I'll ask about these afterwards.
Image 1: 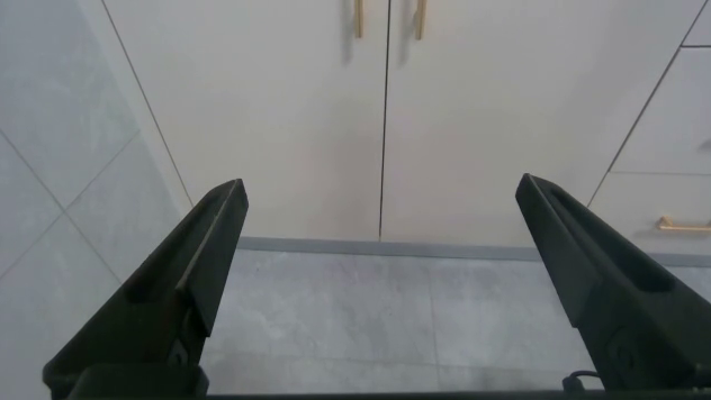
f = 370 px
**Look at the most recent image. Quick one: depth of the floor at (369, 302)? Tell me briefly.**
Maybe 88.4 cm.

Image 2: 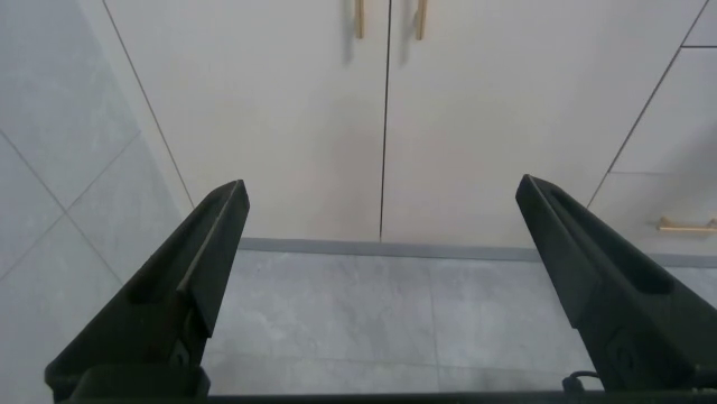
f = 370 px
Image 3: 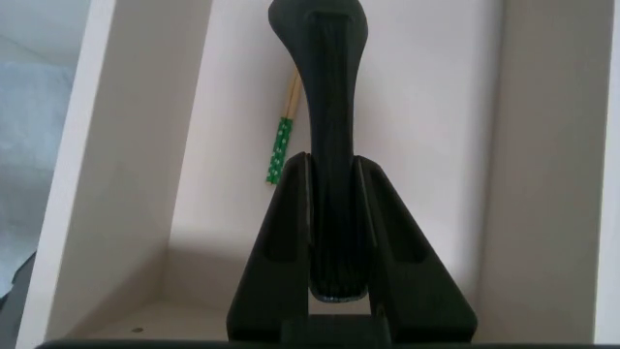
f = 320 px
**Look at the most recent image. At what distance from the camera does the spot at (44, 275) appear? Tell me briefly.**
20.2 cm from the camera.

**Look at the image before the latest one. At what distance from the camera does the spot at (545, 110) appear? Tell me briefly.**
Its depth is about 59.9 cm.

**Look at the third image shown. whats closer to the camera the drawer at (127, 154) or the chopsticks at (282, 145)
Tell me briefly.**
The drawer, I think.

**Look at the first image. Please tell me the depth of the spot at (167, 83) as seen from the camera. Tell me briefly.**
I'd estimate 61.0 cm.

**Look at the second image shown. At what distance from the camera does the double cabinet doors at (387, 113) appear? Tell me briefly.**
That's 62.2 cm.

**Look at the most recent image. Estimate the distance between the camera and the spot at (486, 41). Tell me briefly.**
Roughly 35.6 cm from the viewpoint.

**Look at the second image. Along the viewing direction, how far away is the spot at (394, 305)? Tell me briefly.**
Around 88.1 cm.

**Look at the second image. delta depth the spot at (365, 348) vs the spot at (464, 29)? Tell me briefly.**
29.2 cm farther.

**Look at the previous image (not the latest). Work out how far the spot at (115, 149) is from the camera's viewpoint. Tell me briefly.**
Its depth is about 61.0 cm.

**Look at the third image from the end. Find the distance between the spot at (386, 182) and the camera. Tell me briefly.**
The spot at (386, 182) sits about 73.6 cm away.

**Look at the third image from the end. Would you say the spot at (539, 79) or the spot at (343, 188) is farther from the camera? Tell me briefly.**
The spot at (343, 188), I'd say.

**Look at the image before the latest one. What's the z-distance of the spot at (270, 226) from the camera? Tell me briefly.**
Roughly 83.8 cm.

